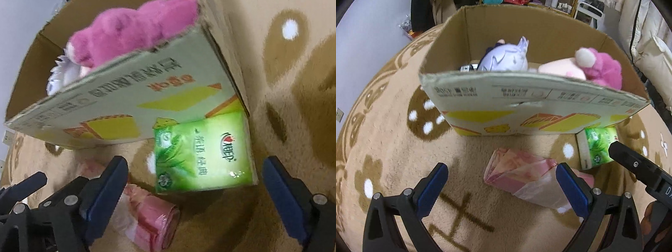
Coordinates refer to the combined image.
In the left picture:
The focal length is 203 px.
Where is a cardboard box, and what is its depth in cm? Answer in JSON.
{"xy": [130, 96], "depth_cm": 11.4}
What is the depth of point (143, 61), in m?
0.086
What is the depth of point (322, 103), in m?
0.138
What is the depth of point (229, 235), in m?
0.130
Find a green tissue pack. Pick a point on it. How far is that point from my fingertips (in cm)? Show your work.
Where the fingertips would meet: pixel (197, 159), depth ≈ 12.9 cm
Green tissue pack: pixel (203, 152), depth ≈ 13.7 cm
Ahead = object depth - fingertip depth = 13.7 - 12.9 = 0.8 cm
Right of the fingertips ≈ 0.4 cm
Down from the fingertips ≈ -0.3 cm
Distance = sqrt(ahead^2 + right^2 + down^2) = sqrt(0.8^2 + 0.4^2 + (-0.3)^2) = 0.9 cm
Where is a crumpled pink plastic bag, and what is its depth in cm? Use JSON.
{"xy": [150, 220], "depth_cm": 13.7}
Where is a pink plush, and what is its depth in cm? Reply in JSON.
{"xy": [130, 31], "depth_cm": 11.6}
